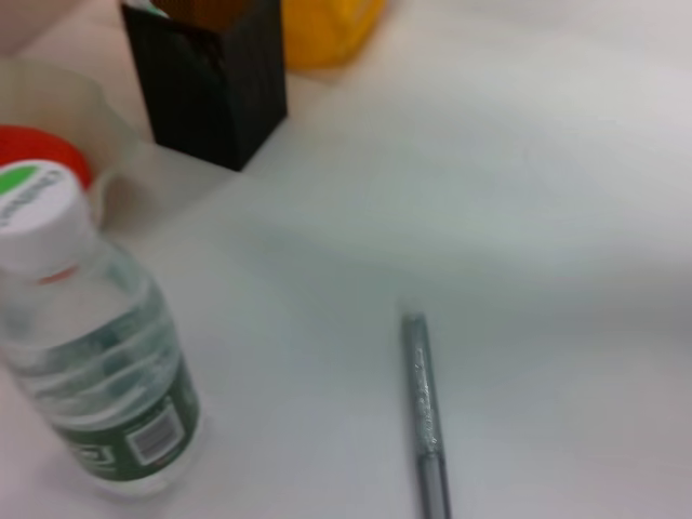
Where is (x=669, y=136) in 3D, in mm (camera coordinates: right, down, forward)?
(242, -92, 487)

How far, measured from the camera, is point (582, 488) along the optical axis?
1.056ft

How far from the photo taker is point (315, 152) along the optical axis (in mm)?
476

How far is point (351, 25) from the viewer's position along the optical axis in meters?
0.49

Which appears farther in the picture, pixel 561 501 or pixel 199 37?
pixel 199 37

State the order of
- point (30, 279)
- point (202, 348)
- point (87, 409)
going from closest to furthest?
point (30, 279)
point (87, 409)
point (202, 348)

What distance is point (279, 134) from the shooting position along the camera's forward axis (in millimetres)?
488

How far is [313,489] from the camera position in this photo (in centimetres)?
32.1

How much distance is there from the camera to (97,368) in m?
0.24

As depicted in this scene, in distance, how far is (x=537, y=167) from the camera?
46.6 cm

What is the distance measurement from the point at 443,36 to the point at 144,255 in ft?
1.08

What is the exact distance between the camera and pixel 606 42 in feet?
1.87

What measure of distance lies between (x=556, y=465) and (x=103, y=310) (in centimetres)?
23.0

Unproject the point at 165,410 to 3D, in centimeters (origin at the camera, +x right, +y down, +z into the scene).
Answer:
(-7.2, 6.1, 27.5)

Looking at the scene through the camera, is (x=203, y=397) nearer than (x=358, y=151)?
Yes

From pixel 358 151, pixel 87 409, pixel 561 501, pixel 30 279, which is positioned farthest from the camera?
pixel 358 151

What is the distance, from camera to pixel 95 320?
22.8 cm

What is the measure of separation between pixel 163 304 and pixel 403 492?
15.0 centimetres

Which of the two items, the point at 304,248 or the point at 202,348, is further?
the point at 304,248

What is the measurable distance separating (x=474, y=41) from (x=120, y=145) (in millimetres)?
321

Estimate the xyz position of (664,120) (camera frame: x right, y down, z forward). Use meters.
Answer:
(0.244, -0.107, 0.500)

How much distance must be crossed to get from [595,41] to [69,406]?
517 millimetres

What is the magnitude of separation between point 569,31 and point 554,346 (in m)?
0.34
